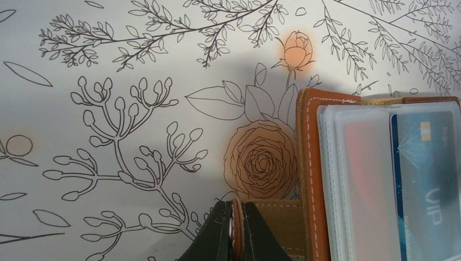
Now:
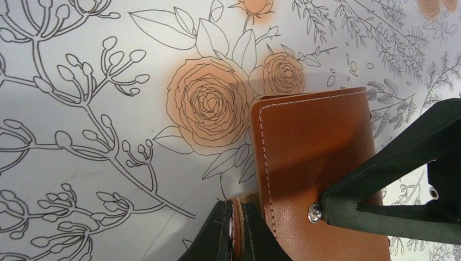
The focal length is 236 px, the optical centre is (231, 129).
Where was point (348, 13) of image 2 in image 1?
[388, 41]
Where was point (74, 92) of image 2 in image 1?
[149, 178]
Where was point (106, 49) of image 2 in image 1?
[170, 134]
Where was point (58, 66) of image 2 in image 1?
[135, 158]
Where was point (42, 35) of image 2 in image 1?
[120, 135]
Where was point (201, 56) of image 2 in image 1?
[250, 122]
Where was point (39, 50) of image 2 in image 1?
[119, 148]
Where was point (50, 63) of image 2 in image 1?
[128, 157]
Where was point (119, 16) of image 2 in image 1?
[177, 101]
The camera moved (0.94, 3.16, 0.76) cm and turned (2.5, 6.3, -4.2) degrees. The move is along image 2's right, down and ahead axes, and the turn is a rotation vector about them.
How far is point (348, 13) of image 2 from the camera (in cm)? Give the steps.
Same point in image 1: (388, 41)
Lens distortion: small
With the camera's turn undone = (388, 41) rotated by (-2.5, -6.3, 4.2) degrees = (356, 68)
Disparity in y = 68 - 13 = 55 px
Pixels from centre = 68 - 129 = -61 px
Depth = (focal length * move down - pixels from centre * move ahead) / disparity = (236 * 3.16 - (-61) * 0.76) / 55 = (745.76 - (-46.36)) / 55 = 792.12 / 55 = 14.4 cm
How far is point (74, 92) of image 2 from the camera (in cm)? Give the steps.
Same point in image 1: (149, 178)
Lens distortion: small
With the camera's turn undone = (149, 178) rotated by (-2.5, -6.3, 4.2) degrees = (114, 184)
Disparity in y = 184 - 92 = 92 px
Pixels from centre = 184 - 129 = 55 px
Depth = (focal length * move down - pixels from centre * move ahead) / disparity = (236 * 3.16 - 55 * 0.76) / 92 = (745.76 - 41.8) / 92 = 703.96 / 92 = 7.7 cm
